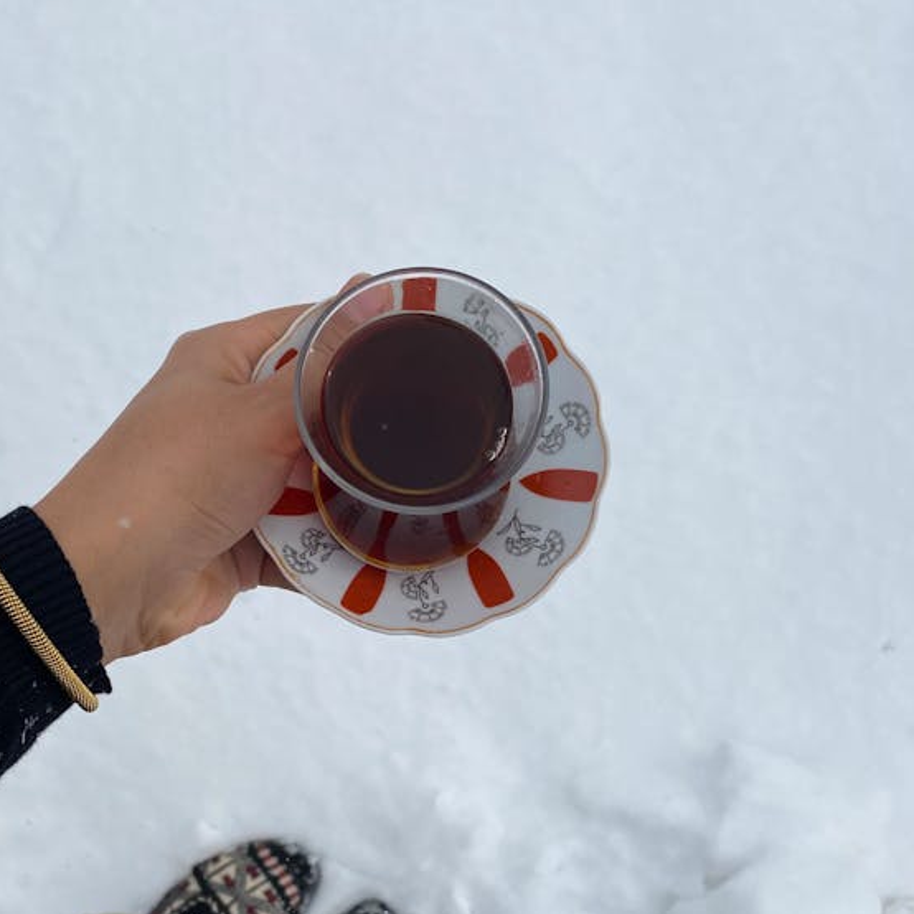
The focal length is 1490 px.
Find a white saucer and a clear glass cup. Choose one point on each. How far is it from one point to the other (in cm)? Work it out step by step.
White saucer: pixel (507, 546), depth: about 48.1 cm
Clear glass cup: pixel (497, 456), depth: about 46.0 cm
Offset across the image: about 2.7 cm
Depth offset = 48.1 - 46.0 = 2.1 cm
Straight-line distance = sqrt(offset across the image^2 + depth offset^2) = sqrt(2.7^2 + 2.1^2) = 3.4 cm
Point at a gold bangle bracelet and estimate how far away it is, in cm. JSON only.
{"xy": [17, 607], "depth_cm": 42.6}
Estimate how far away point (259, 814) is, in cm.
71.8
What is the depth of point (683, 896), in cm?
65.8
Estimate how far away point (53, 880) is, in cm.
70.8
